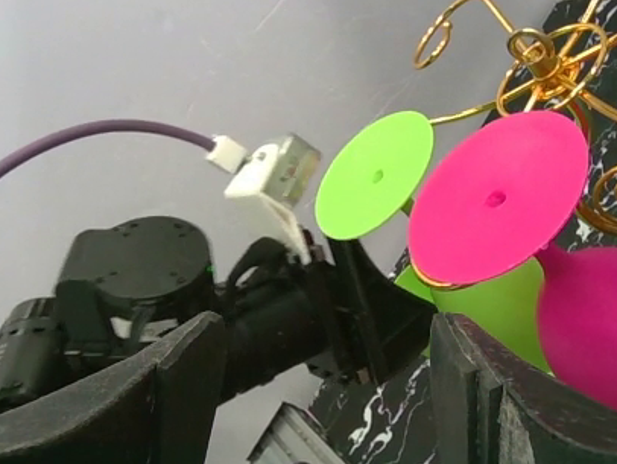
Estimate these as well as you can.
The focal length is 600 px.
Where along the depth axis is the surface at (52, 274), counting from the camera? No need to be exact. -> 681mm
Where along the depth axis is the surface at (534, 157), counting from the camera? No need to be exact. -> 209mm
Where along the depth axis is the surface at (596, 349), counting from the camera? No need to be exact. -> 234mm
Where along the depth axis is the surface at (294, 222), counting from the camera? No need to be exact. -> 343mm
